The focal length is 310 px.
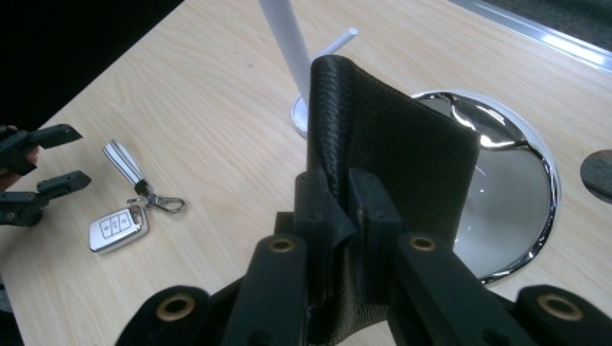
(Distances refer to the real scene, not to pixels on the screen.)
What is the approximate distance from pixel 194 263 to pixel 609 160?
0.388 metres

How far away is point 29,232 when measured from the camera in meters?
0.392

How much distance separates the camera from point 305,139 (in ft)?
1.098

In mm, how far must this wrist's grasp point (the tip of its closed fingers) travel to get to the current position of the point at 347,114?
30

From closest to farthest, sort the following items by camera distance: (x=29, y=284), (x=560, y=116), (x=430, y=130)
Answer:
(x=430, y=130) < (x=560, y=116) < (x=29, y=284)

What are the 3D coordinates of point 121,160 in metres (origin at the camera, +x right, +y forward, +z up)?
(-0.218, 0.372, 0.014)

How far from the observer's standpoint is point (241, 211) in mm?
325

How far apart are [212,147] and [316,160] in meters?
0.269

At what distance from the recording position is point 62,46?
55.6cm

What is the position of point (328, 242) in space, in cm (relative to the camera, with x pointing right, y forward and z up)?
(0.6, 8.0, -1.8)

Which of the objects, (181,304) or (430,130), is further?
(430,130)

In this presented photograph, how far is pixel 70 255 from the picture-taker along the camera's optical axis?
363mm

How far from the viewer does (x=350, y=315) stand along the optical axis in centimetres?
10.2

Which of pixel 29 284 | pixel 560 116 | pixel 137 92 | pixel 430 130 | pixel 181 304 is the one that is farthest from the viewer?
pixel 137 92

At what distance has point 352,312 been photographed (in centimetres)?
10.3

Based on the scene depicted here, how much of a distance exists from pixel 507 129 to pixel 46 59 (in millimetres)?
703

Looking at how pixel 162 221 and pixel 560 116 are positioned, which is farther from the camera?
pixel 162 221

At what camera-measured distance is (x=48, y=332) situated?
33.5cm

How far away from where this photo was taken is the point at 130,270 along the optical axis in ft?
1.101

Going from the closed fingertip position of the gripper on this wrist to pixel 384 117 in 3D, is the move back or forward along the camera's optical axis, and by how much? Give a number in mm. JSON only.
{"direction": "forward", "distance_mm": 22}

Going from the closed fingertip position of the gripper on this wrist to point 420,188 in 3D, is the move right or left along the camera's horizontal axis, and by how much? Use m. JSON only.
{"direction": "right", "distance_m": 0.051}

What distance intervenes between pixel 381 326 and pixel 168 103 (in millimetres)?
360

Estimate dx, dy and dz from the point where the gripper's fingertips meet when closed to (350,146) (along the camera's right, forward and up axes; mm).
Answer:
(9, 10, 17)

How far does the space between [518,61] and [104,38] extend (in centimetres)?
66.8

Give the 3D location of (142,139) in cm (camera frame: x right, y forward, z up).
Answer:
(-20.8, 39.9, 4.3)

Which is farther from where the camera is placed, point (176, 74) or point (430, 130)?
point (176, 74)

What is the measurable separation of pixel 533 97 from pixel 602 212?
0.112m
